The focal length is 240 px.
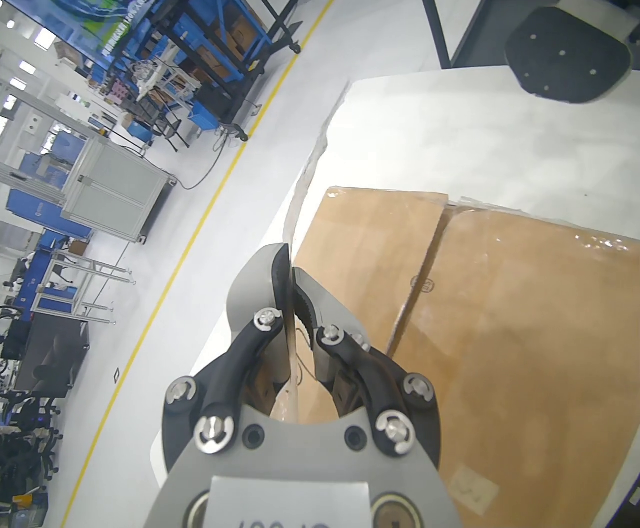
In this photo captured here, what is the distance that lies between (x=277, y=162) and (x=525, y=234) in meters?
1.823

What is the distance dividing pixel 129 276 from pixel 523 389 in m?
3.554

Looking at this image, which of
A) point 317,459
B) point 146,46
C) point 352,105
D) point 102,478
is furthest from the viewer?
point 146,46

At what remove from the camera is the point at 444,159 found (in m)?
0.350

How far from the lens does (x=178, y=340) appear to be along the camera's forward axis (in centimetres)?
178.0

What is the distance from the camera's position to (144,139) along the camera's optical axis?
437.5cm

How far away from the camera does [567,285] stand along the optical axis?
119 mm

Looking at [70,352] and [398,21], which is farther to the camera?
[70,352]

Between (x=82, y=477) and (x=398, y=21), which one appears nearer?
(x=398, y=21)

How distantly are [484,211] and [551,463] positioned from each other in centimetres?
14.3

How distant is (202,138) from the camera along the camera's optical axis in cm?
295.9

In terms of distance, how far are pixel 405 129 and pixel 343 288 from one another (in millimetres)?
359

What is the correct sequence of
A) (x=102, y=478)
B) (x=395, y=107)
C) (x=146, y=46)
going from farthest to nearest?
(x=146, y=46)
(x=102, y=478)
(x=395, y=107)

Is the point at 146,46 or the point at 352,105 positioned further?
the point at 146,46

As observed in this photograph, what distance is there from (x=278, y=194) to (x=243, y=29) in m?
2.289

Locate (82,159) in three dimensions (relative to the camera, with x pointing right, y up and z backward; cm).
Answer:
(-220.7, 107.4, -220.9)

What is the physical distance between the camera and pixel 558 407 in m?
0.108

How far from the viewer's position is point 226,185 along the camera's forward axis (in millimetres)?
2118

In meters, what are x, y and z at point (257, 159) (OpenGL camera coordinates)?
(-0.393, 0.893, -1.938)

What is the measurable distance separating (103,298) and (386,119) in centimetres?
413.1

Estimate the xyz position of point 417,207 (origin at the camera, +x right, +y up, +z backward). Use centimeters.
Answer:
(8.4, 4.6, -17.8)

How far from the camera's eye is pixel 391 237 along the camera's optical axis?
18.4 cm

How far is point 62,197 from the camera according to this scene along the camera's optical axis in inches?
89.29
